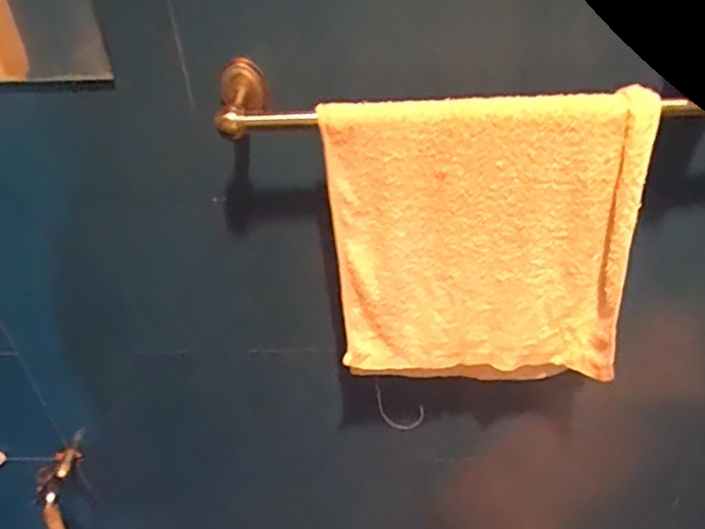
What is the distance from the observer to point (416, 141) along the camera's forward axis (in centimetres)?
58.2

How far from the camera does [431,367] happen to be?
773mm

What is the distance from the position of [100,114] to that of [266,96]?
0.249m

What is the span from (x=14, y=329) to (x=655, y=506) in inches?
43.66

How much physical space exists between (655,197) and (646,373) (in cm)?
30.1

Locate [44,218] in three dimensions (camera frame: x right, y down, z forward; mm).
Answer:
(-439, -65, 916)

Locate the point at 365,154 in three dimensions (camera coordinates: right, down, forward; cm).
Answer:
(1.2, -10.2, 59.3)

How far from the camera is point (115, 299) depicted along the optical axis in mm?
1001

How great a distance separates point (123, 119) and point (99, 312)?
0.368 m

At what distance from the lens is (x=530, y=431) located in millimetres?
987

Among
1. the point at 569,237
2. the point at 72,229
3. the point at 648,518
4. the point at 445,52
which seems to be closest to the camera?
the point at 569,237

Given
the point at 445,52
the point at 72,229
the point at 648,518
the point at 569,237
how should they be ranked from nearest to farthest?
the point at 569,237 < the point at 445,52 < the point at 72,229 < the point at 648,518

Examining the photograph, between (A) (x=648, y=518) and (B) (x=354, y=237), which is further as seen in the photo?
(A) (x=648, y=518)

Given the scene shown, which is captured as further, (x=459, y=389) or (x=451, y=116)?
(x=459, y=389)

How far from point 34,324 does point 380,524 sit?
0.702 metres

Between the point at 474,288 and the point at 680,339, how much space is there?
349mm

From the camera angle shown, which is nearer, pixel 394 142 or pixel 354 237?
pixel 394 142

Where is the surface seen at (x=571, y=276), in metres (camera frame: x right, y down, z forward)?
(0.234, 0.013, 0.687)

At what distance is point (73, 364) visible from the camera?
106.1cm

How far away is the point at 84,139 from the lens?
79.0 cm

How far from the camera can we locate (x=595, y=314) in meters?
0.716

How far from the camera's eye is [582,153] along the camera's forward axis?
0.588 m

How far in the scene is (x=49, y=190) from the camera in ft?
2.842
